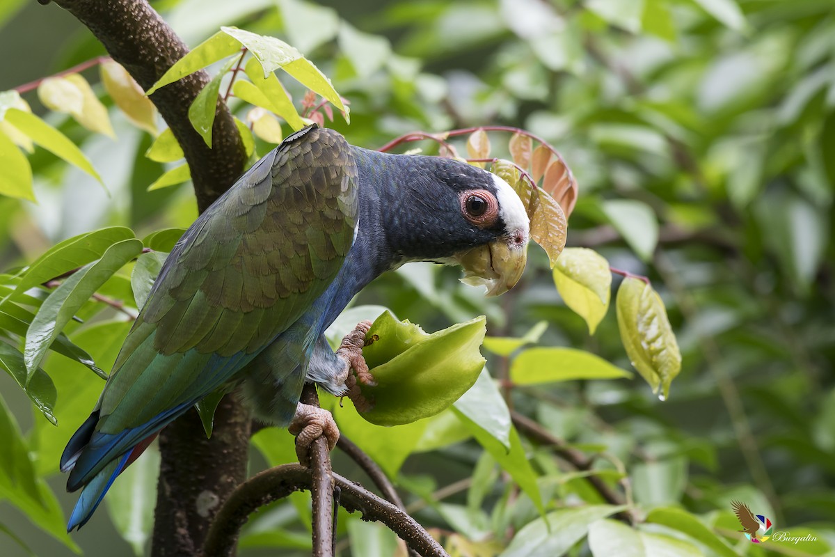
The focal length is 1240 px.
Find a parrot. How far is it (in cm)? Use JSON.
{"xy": [287, 290], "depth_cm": 51.3}
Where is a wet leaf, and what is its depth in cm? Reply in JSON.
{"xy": [74, 300], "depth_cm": 47.2}
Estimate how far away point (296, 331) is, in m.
0.53
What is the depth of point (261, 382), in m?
0.53
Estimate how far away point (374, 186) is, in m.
0.56
